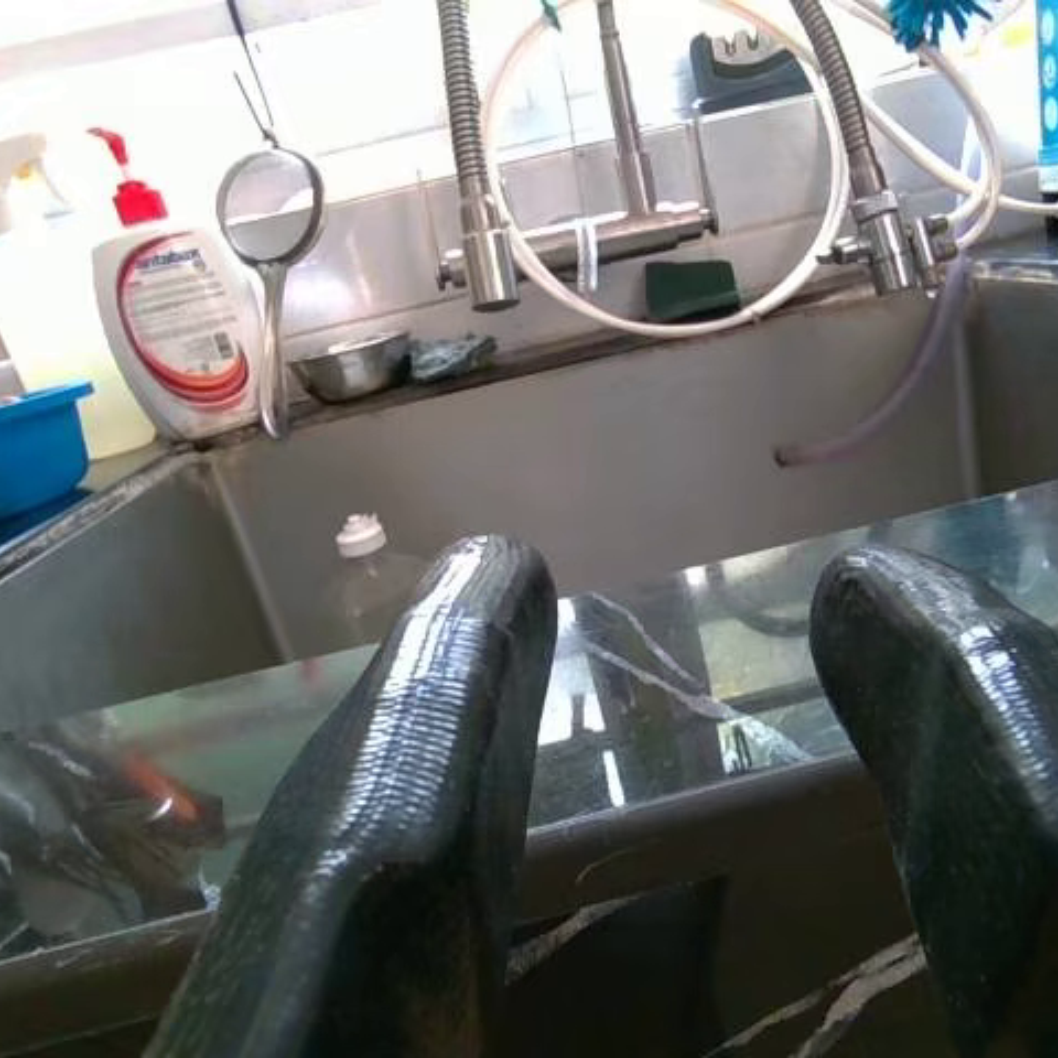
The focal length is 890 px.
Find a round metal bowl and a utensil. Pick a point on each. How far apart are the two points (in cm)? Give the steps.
Round metal bowl: pixel (347, 373), depth ≈ 57.1 cm
Utensil: pixel (267, 241), depth ≈ 58.3 cm
Gap in the image plane ≈ 10.7 cm
Depth gap = 58.3 - 57.1 = 1.2 cm
Total distance = √(gap in the image plane² + depth gap²) = √(10.7² + 1.2²) = 10.8 cm
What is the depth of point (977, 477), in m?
0.61
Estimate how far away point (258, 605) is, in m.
0.59
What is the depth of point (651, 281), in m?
0.62
